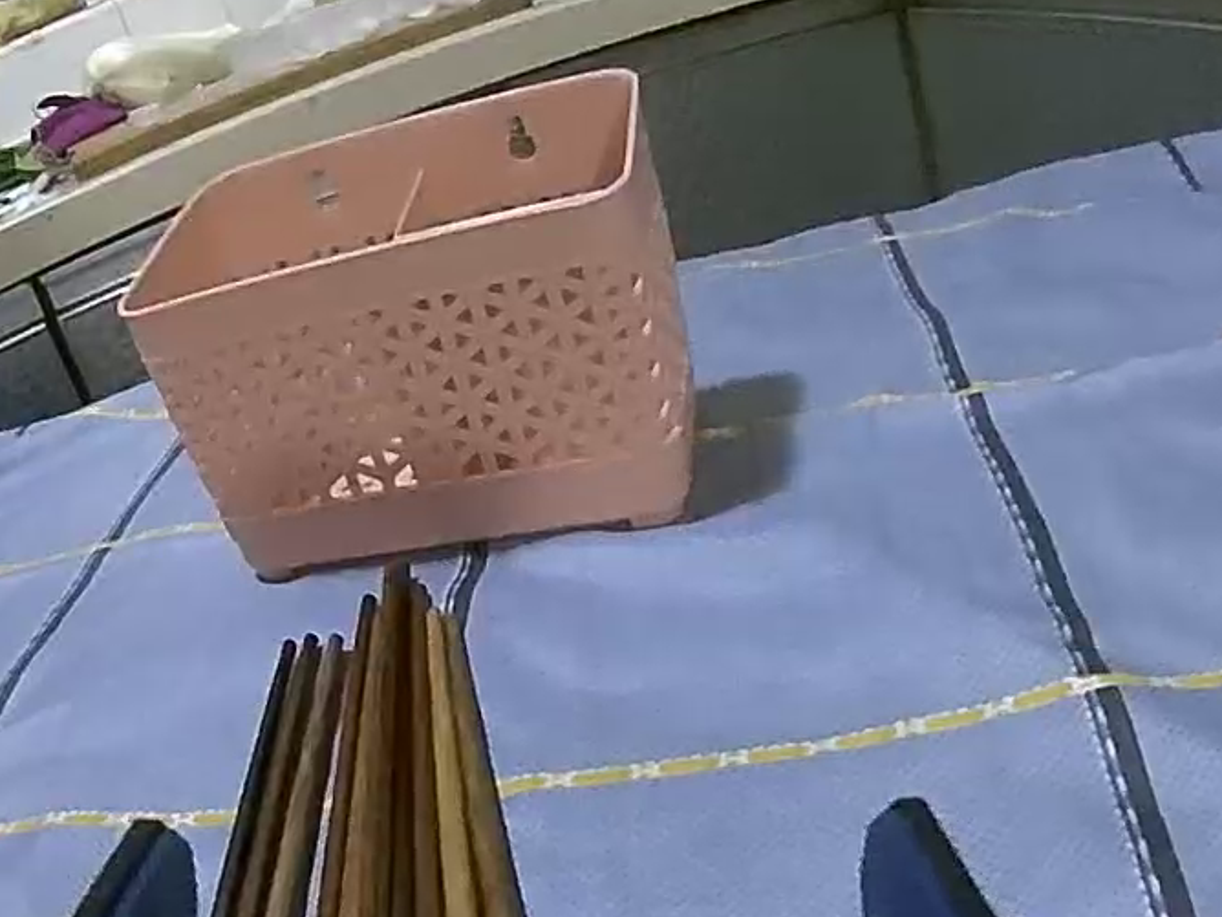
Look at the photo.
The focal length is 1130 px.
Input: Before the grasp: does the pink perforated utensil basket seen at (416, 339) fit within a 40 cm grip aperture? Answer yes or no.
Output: Yes.
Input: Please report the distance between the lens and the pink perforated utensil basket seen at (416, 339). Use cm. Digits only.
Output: 31.4
